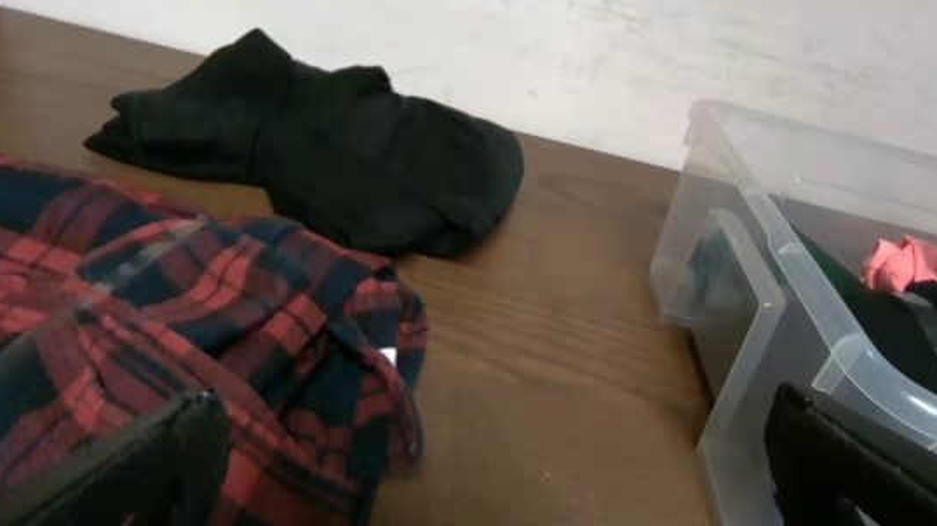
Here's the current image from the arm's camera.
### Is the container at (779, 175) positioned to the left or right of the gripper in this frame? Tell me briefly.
For the container at (779, 175), it's right.

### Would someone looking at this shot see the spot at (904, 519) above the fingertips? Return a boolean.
False.

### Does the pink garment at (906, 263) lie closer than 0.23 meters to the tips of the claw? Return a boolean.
false

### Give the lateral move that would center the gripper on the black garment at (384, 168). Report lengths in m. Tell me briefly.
I'd say 0.074 meters to the left.

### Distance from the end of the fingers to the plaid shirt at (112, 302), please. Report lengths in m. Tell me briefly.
0.213 meters from the fingertips.

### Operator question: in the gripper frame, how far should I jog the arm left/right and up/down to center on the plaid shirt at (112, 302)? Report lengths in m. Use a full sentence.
Move the gripper 0.158 meters to the left and 0.066 meters down.

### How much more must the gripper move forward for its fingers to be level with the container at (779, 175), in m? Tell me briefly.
The container at (779, 175) is 0.303 meters ahead.

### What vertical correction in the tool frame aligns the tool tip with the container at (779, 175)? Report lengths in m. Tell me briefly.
Move the gripper 0.080 meters down.

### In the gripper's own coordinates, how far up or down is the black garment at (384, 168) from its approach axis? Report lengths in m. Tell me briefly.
Shift 0.076 meters down.

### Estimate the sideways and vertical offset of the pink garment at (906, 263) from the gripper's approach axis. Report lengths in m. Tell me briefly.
It's 0.299 meters to the right and 0.135 meters down.

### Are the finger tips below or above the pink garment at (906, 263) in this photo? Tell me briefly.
In the photo, the finger tips are below the pink garment at (906, 263).

